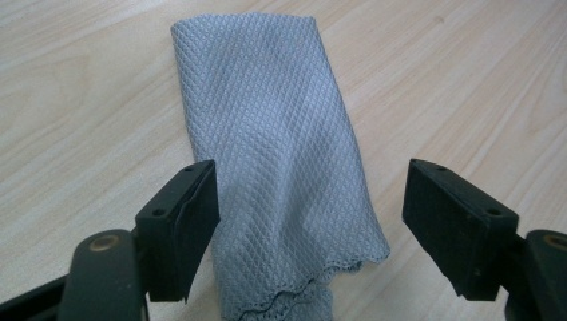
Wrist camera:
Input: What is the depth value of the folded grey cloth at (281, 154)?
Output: 12.2 cm
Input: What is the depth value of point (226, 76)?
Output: 13.5 cm
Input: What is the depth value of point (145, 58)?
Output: 14.8 cm
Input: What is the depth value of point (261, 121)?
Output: 12.9 cm
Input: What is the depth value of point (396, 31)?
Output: 17.2 cm
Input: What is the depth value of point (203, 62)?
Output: 13.4 cm
